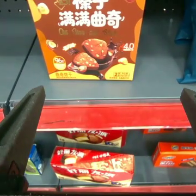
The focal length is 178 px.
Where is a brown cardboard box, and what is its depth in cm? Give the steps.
Position in the image: (89, 38)
Endpoints: (38, 40), (139, 40)
Size in pixels = 139 - 38 = 101 px
True size ~ 13.2 cm
Depth = focal length * true size / size in pixels = 178 * 13.2 / 101 = 23.3 cm
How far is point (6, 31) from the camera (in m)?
0.395
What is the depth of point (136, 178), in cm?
56.4
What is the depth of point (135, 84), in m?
0.283
